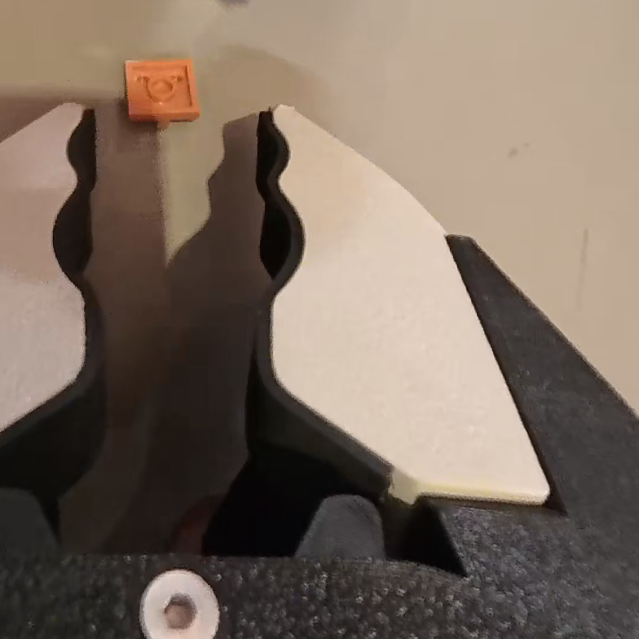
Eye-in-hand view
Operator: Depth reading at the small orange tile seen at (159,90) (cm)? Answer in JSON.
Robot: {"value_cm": 14.0}
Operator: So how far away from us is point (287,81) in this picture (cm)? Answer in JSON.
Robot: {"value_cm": 15.6}
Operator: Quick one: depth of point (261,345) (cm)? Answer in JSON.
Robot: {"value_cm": 8.0}
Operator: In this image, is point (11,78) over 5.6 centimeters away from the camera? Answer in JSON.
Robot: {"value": true}
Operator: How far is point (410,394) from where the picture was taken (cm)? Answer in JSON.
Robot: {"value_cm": 8.0}
